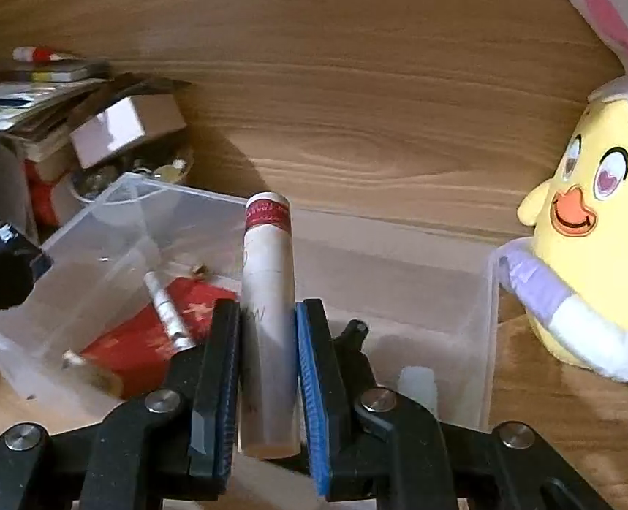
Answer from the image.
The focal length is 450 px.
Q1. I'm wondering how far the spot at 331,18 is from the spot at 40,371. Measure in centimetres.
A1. Best guess: 29.5 centimetres.

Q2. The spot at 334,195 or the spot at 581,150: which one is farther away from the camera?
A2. It would be the spot at 334,195.

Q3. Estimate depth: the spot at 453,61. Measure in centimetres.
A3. Close to 29.4 centimetres.

